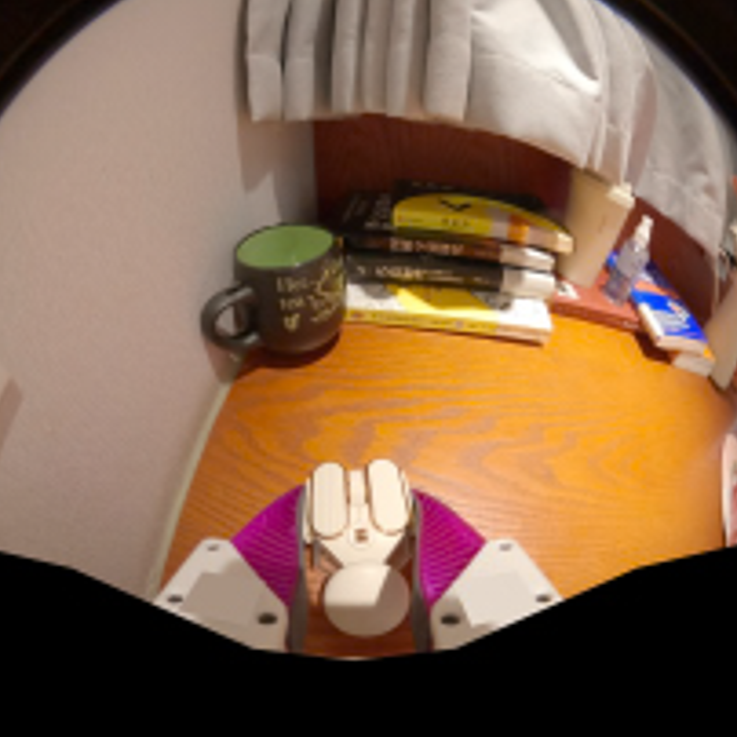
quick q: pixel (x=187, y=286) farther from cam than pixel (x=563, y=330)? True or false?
False.

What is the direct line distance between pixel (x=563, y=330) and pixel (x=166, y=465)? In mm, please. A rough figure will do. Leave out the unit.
404

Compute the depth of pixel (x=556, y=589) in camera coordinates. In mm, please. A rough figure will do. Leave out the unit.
147

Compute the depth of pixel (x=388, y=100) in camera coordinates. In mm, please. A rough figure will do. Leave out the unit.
171

